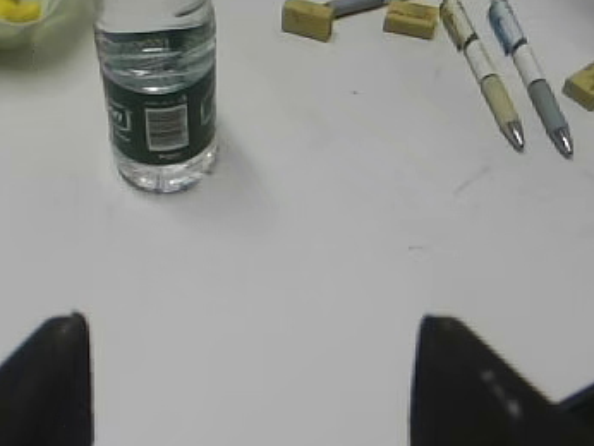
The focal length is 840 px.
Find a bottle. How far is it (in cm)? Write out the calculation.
Location: (158, 52)
Edges: (95, 31), (215, 31)
Size in the image = 215 − 95 = 120 px
True size ≈ 5.6 cm
Distance = focal length × true size ÷ size in the image = 840 × 5.6 ÷ 120 = 39.2 cm
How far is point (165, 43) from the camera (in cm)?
38.3
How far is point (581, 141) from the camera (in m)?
0.481
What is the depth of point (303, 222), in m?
0.443
